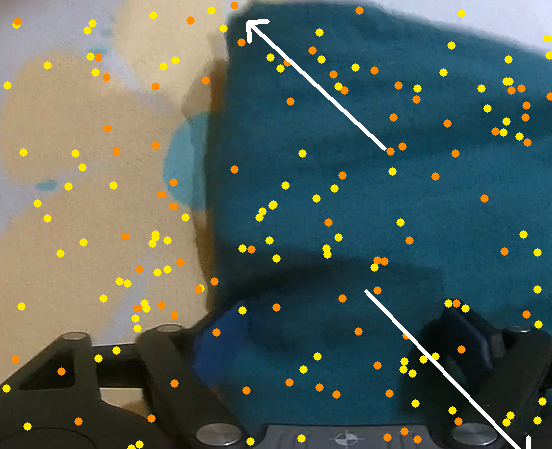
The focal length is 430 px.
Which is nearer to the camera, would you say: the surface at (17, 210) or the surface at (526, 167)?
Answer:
The surface at (526, 167).
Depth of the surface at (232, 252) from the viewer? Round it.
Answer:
0.14 m.
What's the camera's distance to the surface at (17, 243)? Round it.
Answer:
0.19 m.
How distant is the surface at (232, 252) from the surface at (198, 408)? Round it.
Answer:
0.08 m.
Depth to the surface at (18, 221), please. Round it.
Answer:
0.19 m.
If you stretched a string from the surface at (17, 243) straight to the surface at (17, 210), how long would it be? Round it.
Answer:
0.02 m.
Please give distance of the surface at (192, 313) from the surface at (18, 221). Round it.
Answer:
0.11 m.
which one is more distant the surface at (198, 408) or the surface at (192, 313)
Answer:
The surface at (192, 313).
